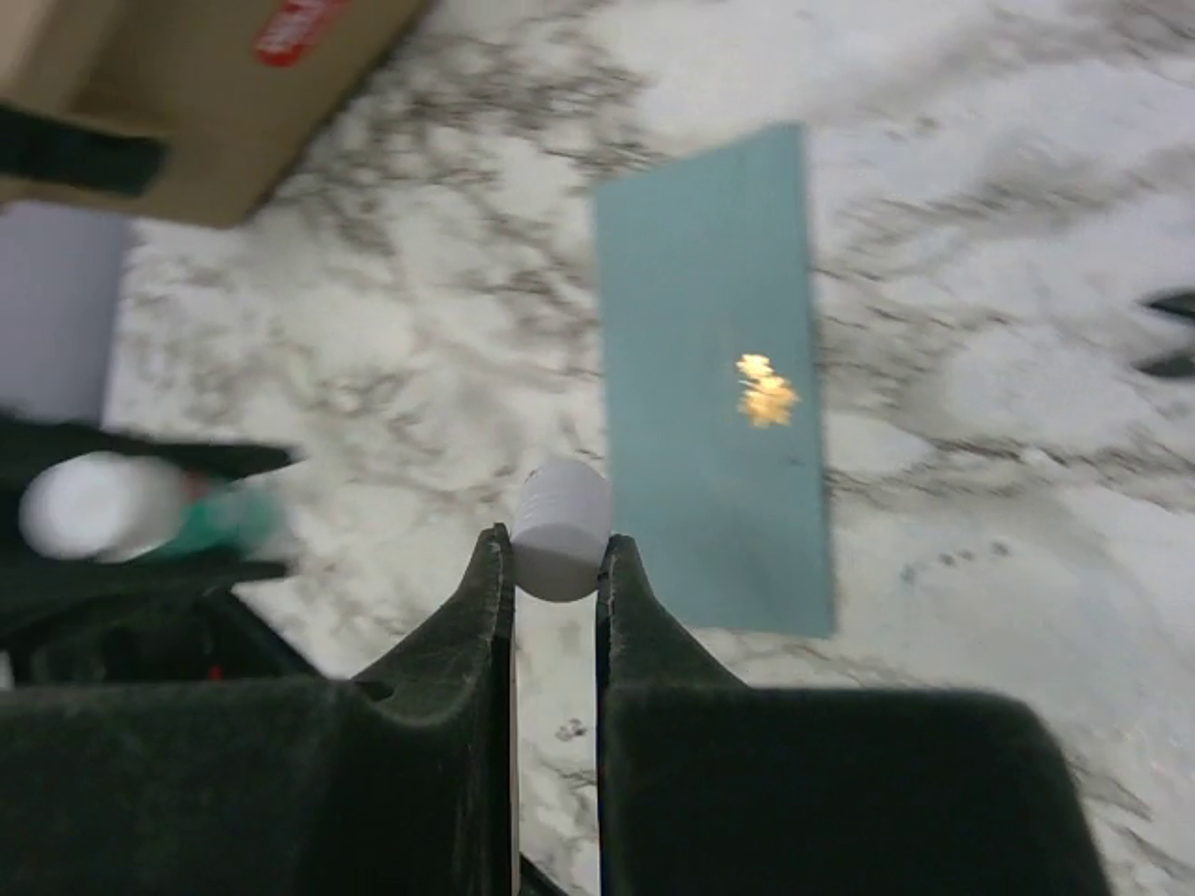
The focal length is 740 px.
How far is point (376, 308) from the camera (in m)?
0.47
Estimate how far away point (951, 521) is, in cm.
28.6
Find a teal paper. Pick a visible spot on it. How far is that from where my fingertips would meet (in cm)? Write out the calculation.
Where the fingertips would meet: pixel (574, 549), depth ≈ 14.9 cm
Teal paper: pixel (702, 243), depth ≈ 33.9 cm
Forward = object depth - fingertip depth = 33.9 - 14.9 = 19.0 cm
Right of the fingertips ≈ 5.2 cm
Down from the fingertips ≈ -11.7 cm
Straight-line distance = sqrt(forward^2 + right^2 + down^2) = sqrt(19.0^2 + 5.2^2 + (-11.7)^2) = 22.9 cm
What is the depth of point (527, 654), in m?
0.10
